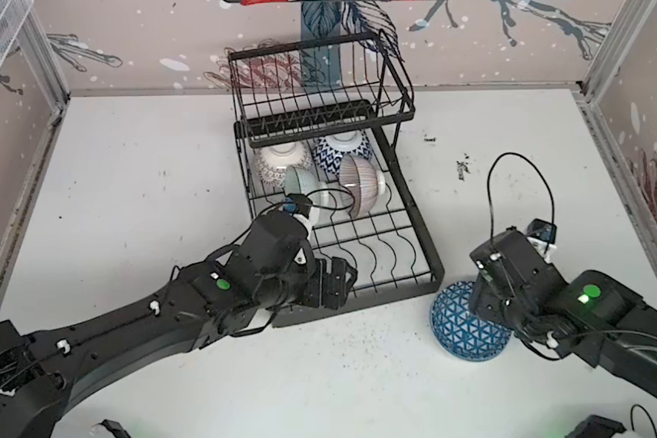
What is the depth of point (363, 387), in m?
0.838
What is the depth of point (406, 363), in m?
0.866
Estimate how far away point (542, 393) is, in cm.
83.2
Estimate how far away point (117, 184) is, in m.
1.080
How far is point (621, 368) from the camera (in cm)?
52.6
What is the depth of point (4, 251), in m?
1.043
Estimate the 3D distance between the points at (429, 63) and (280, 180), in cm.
44.0
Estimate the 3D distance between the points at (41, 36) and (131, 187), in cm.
37.5
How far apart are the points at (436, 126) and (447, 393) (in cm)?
53.7
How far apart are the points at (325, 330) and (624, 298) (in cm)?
46.6
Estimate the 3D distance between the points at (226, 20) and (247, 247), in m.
0.618
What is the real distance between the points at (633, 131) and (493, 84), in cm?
29.4
